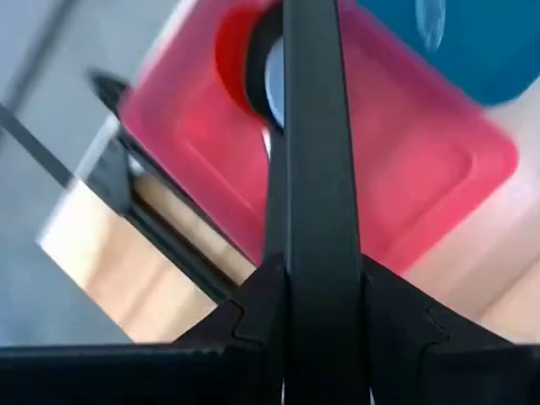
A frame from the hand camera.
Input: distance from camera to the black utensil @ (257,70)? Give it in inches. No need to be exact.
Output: About 12 inches from the camera.
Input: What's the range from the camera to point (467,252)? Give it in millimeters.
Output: About 294 millimeters.
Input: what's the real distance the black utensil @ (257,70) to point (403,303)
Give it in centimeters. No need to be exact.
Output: 26 centimeters
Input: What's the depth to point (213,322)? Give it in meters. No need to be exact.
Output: Roughly 0.07 meters.
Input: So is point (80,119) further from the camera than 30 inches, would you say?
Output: Yes
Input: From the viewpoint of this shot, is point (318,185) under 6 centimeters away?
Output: No
